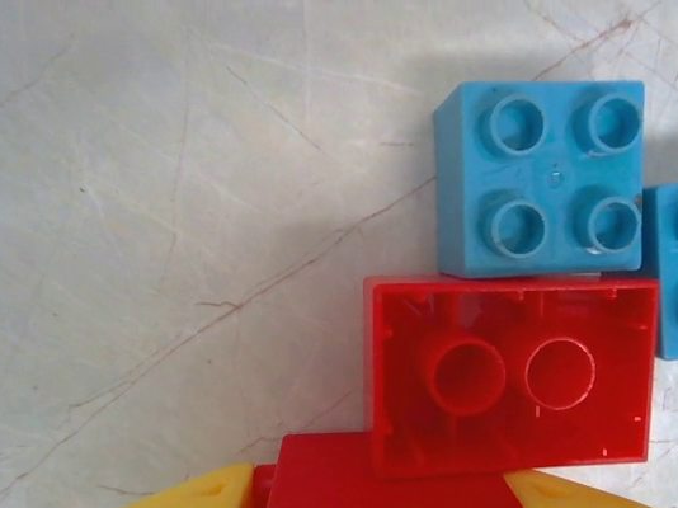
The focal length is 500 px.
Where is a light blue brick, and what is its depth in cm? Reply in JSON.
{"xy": [542, 178], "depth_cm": 8.1}
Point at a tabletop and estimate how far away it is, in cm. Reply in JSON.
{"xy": [168, 191], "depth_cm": 9.3}
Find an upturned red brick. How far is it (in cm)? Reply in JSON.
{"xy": [511, 375], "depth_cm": 8.4}
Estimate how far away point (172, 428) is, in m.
0.099
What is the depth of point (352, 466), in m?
0.087
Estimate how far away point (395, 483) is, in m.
0.082
